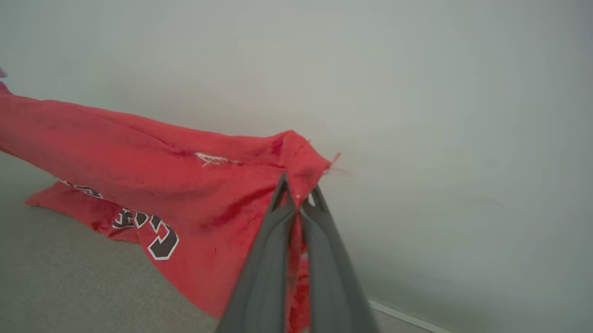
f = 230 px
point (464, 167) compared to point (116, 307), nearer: point (116, 307)
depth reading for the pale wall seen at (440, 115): 22.6 cm
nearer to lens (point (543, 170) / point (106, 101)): point (543, 170)
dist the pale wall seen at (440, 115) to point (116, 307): 36.6 cm
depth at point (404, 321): 27.7 cm
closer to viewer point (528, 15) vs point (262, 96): point (528, 15)
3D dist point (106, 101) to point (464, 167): 57.0 cm
